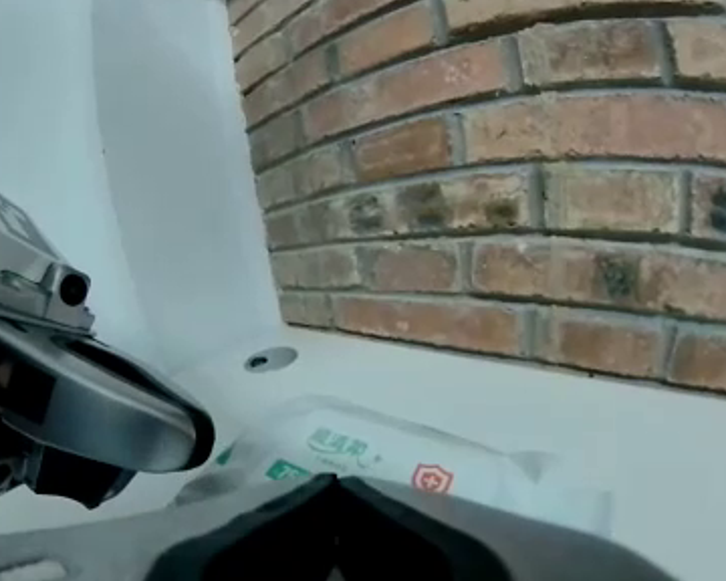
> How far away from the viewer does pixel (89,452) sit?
7.1 cm
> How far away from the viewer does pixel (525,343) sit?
27.2 cm
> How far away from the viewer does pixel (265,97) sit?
37.5 cm
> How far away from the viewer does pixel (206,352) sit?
39.3 cm
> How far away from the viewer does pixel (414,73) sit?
26.5 cm
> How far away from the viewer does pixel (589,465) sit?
16.3 cm
